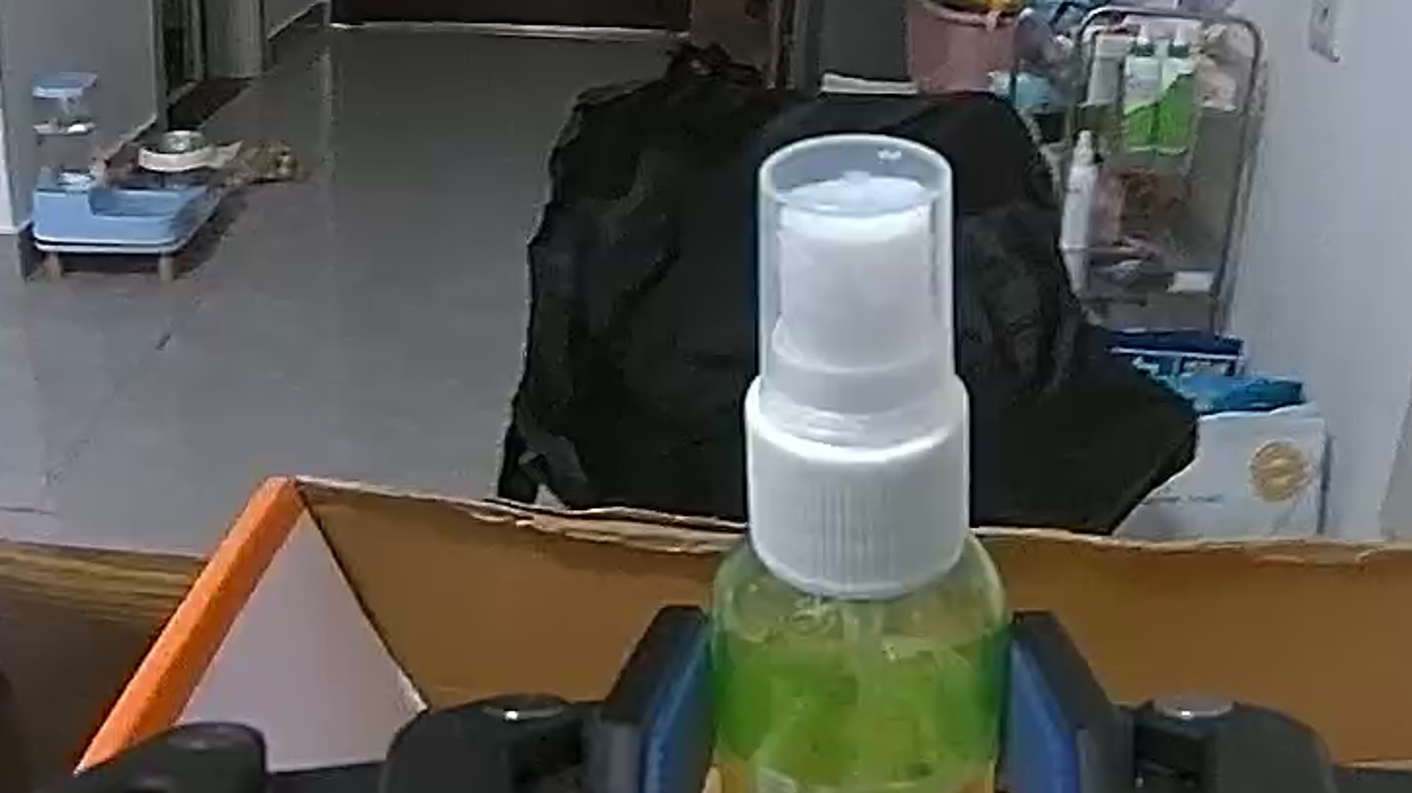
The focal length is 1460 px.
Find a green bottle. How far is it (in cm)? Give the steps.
Pixel: (853, 626)
Edges: (716, 592), (1001, 592)
Span in pixels = 1001 - 716 = 285 px
True span ~ 2.8 cm
Distance from the camera = focal length * true span / span in pixels = 1460 * 2.8 / 285 = 14.3 cm
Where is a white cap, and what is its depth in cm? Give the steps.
Pixel: (853, 415)
Edges: (850, 136), (859, 598)
Span in pixels = sqrt((859 - 850)**2 + (598 - 136)**2) = 462 px
True span ~ 4.3 cm
Distance from the camera = focal length * true span / span in pixels = 1460 * 4.3 / 462 = 13.6 cm
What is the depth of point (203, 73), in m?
3.52
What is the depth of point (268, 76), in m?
3.75
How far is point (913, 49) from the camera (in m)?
2.66
